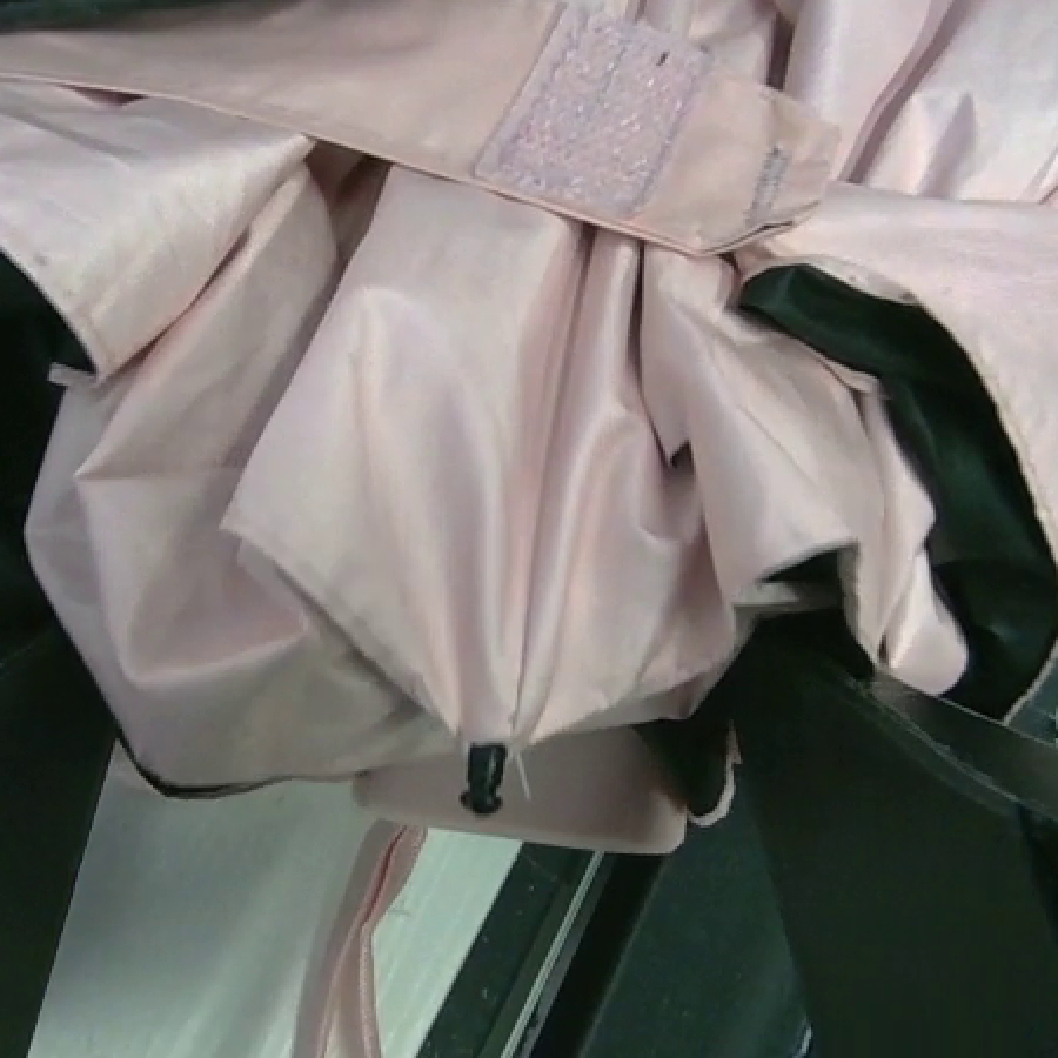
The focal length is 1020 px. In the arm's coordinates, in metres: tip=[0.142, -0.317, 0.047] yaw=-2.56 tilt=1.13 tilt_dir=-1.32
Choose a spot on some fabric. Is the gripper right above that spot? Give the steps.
Fabric: pixel (638, 271)
Where the gripper would land: (420, 622)
Gap right in the image ≈ -0.007 m (as if seen from straight overhead; perspective puts the point's pixel right of the landing spot)
Gap up in the image ≈ 0.036 m
Image right, in the arm's axes = (cos(yaw), sin(yaw)) = (cos(-2.56), sin(-2.56)) = (-0.836, -0.549)
Image up, in the arm's axes = (-sin(yaw), cos(yaw)) = (0.549, -0.836)
Move = gap right * image right + gap up * image up = -0.007 * (-0.836, -0.549) + 0.036 * (0.549, -0.836) = (0.026, -0.026) m
New position = tip + move = (0.142, -0.317) + (0.026, -0.026) = (0.168, -0.343) m
Distance to move = sqrt(0.026^2 + (-0.026)^2) = 0.037 m
Lined up (within 0.02 m)? 0.037 >= 0.02, so no
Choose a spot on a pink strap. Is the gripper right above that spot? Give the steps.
Pink strap: pixel (339, 998)
Where the gripper would land: (420, 622)
Gap right in the image ≈ 0.009 m (as if seen from straight overhead; perspective puts the point's pixel left of the landing spot)
Gap up in the image ≈ -0.065 m
Image right, in the arm's axes = (cos(yaw), sin(yaw)) = (cos(-2.56), sin(-2.56)) = (-0.836, -0.549)
Image up, in the arm's axes = (-sin(yaw), cos(yaw)) = (0.549, -0.836)
Move = gap right * image right + gap up * image up = 0.009 * (-0.836, -0.549) + (-0.065) * (0.549, -0.836) = (-0.043, 0.049) m
New position = tip + move = (0.142, -0.317) + (-0.043, 0.049) = (0.099, -0.268) m
Distance to move = sqrt((-0.043)^2 + 0.049^2) = 0.065 m
Lined up (within 0.02 m)? 0.065 >= 0.02, so no
